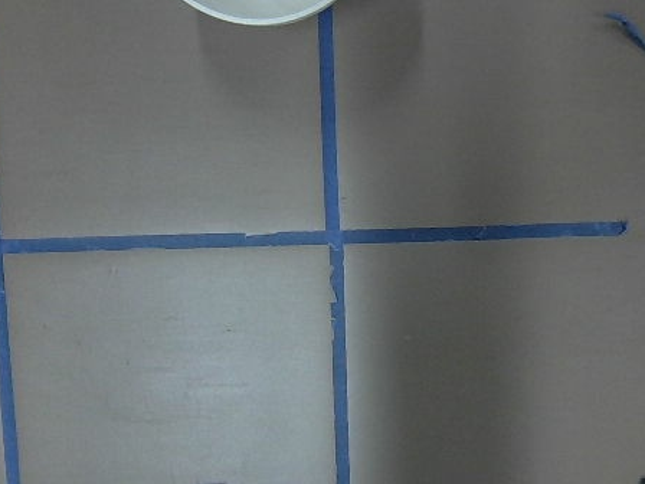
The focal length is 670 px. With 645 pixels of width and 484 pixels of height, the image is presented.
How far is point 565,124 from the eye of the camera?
0.455 meters

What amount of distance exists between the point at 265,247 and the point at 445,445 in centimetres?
19.5

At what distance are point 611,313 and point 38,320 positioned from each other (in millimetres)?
410

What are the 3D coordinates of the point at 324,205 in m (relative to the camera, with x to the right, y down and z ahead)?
(0.002, -0.026, 0.472)

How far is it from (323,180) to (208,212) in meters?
0.084

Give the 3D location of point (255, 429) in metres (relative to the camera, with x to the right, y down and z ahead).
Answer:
(-0.048, 0.137, 0.489)

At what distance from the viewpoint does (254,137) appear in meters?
0.471

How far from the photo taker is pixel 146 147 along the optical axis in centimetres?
47.7

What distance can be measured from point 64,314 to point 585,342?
0.374 m

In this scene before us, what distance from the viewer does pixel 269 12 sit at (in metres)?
0.422

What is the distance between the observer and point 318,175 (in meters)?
0.471

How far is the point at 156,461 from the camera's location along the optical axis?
496 millimetres

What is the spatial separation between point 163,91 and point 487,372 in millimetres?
302

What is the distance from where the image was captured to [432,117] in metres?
0.462

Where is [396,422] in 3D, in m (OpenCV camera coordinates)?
(0.054, 0.132, 0.482)

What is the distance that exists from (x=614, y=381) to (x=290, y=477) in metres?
0.247

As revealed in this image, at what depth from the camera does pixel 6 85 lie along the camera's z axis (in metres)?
0.479

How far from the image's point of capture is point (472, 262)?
468mm
